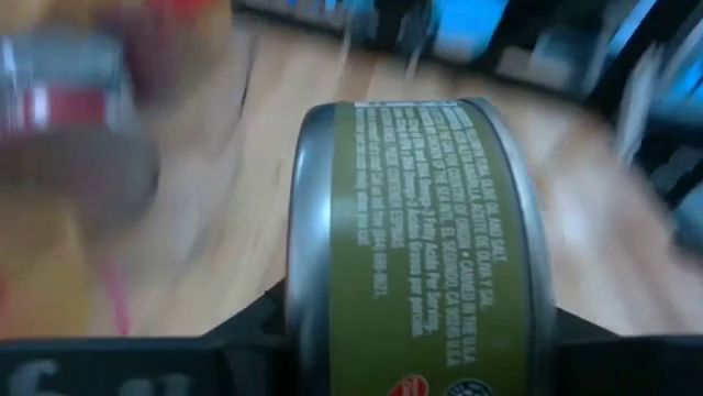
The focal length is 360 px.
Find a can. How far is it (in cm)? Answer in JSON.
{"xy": [421, 311], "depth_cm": 5.8}
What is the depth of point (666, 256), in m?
0.33
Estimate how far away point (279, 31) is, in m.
0.51
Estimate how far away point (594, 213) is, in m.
0.35
